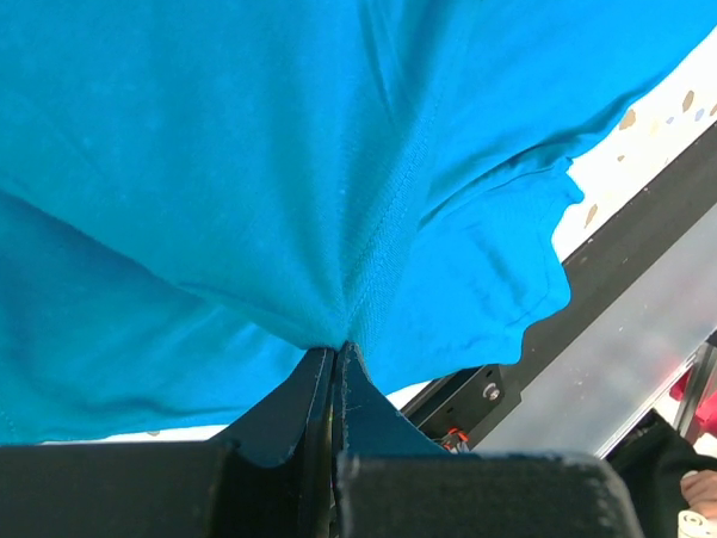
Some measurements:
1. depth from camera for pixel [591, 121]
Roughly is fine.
28 centimetres
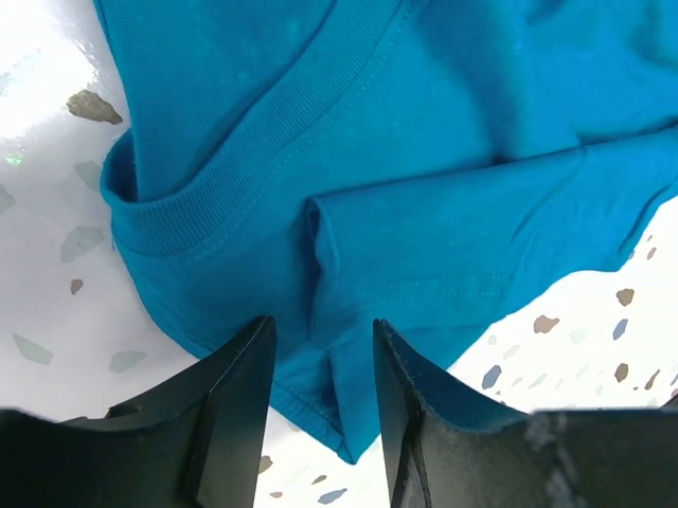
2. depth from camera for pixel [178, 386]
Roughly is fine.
8 centimetres
